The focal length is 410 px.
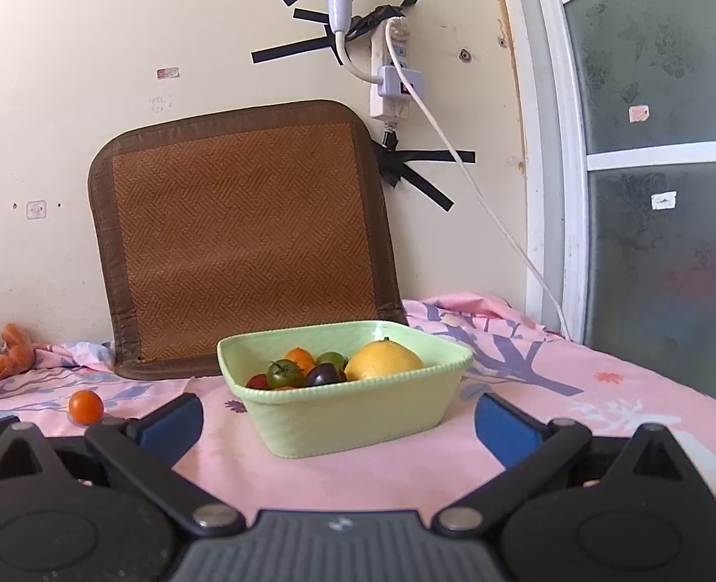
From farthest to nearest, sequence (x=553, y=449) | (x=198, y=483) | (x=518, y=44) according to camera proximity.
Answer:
1. (x=518, y=44)
2. (x=198, y=483)
3. (x=553, y=449)

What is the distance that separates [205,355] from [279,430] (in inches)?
10.42

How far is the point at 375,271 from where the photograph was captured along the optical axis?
564mm

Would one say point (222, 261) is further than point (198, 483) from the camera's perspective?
Yes

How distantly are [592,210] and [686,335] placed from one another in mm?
232

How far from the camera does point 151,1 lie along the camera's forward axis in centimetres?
44.0

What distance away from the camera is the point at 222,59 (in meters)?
0.488

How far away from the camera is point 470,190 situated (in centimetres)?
62.2

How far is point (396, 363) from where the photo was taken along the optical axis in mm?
281

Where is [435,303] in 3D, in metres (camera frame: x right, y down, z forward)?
(0.113, 0.018, 0.600)

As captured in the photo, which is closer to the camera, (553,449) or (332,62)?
(553,449)

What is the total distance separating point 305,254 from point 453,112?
325 millimetres

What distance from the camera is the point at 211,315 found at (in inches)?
20.23

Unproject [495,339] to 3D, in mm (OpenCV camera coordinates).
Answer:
(164, 57, 472)

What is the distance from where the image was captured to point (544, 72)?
0.580 metres

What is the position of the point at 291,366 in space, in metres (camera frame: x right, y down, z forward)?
(-0.049, 0.055, 0.297)

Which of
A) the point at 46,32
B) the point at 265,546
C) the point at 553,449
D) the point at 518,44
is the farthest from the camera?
the point at 518,44

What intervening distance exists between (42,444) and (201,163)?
0.485 metres

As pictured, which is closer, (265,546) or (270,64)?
(265,546)

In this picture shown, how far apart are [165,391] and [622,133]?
0.637 m

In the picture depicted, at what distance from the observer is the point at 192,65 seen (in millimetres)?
478

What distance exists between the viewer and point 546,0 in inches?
20.03

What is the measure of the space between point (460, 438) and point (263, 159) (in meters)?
0.408
